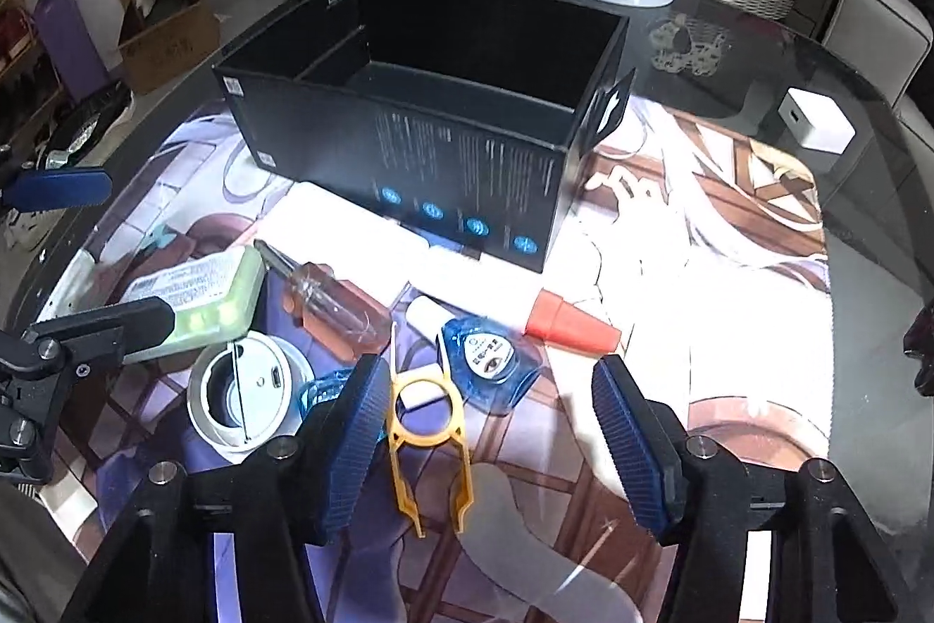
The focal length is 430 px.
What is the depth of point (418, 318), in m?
0.164
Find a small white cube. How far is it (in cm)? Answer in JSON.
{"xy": [816, 128], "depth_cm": 23.8}
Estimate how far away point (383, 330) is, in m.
0.155
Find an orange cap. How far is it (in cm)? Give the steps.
Location: (569, 322)
Opposite edges: (531, 311), (619, 343)
Apparent size = √((619 − 531)² + (343 − 311)²) = 94 px
Real size ≈ 3.6 cm
Distance from the camera = focal length × real size / apparent size = 430 × 3.6 / 94 = 16.5 cm
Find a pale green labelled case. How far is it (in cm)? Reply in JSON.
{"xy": [203, 297], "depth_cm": 14.3}
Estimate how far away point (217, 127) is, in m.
0.247
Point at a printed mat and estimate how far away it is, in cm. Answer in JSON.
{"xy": [682, 304], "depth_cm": 18.1}
